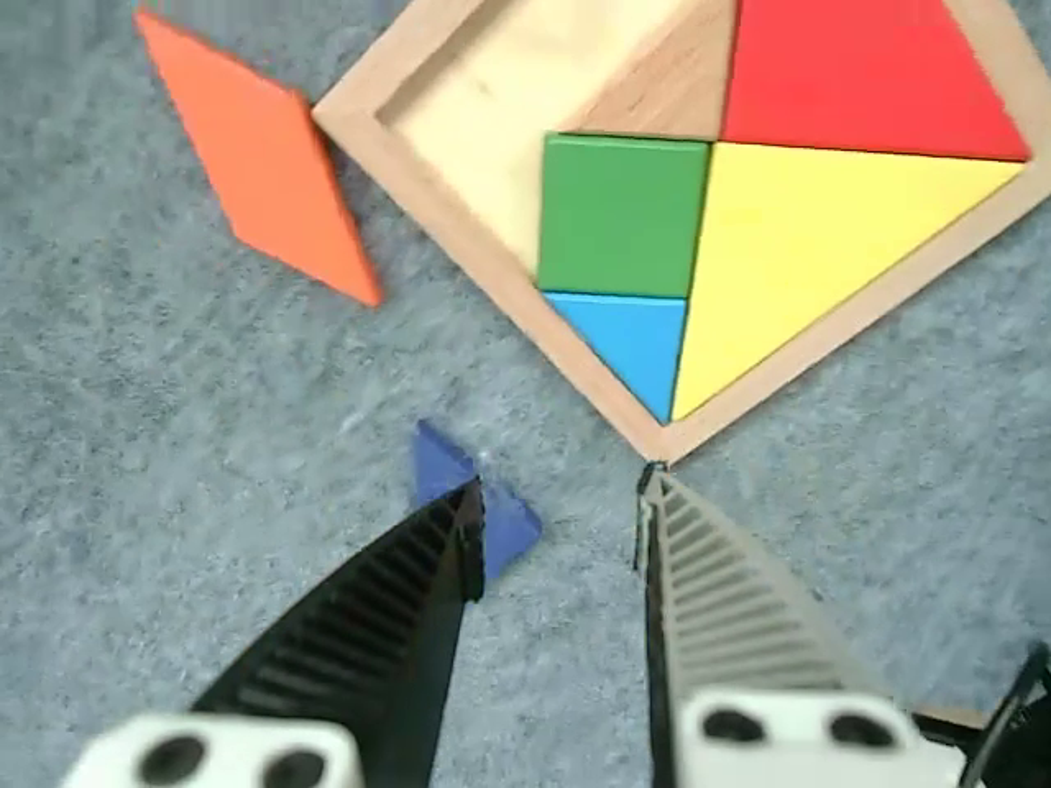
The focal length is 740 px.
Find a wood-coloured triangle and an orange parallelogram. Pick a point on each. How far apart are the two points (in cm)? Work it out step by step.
Wood-coloured triangle: at (665, 91), depth ≈ 15.2 cm
Orange parallelogram: at (265, 156), depth ≈ 15.9 cm
Gap across the image ≈ 8.5 cm
Depth gap = 15.9 - 15.2 = 0.7 cm
Straight-line distance = sqrt(gap across the image^2 + depth gap^2) = sqrt(8.5^2 + 0.7^2) = 8.5 cm
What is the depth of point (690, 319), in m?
0.176
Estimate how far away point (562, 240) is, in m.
0.167
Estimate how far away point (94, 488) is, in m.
0.209
